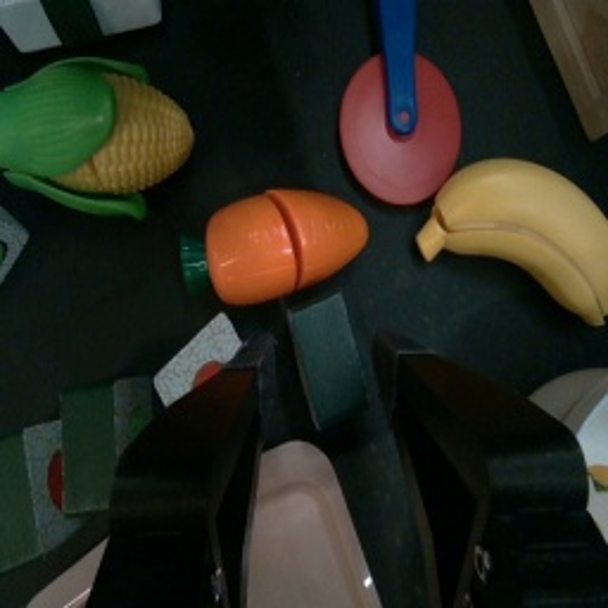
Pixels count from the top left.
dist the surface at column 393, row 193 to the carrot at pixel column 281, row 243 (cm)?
6.3
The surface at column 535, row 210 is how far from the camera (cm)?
16.0
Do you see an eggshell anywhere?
no
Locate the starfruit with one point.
starfruit not visible
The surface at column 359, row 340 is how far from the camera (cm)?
18.1
